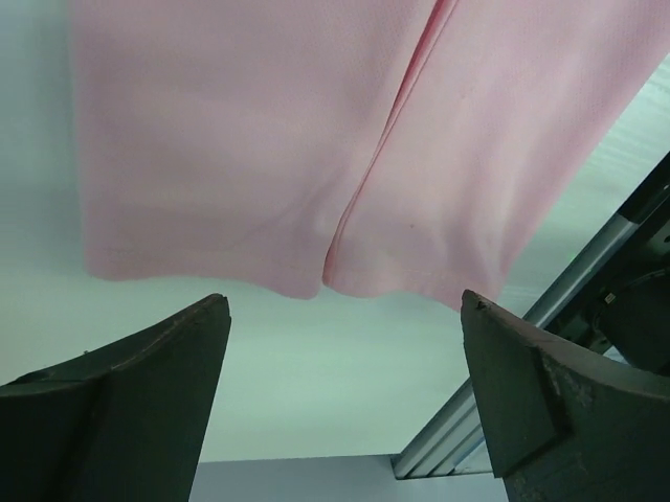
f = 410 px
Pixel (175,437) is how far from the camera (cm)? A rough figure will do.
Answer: Pixel (175,437) lies at roughly 10 cm from the camera.
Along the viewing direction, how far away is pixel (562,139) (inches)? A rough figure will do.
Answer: Pixel (562,139) is at a depth of 8 in.
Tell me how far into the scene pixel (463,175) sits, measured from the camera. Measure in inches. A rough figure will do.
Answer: The camera is separated from pixel (463,175) by 8 in.
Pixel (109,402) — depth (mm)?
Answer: The range from the camera to pixel (109,402) is 75 mm.
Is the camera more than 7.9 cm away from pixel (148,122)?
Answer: Yes.
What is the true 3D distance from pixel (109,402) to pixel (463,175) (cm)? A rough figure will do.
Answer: Going straight from pixel (109,402) to pixel (463,175) covers 18 cm.
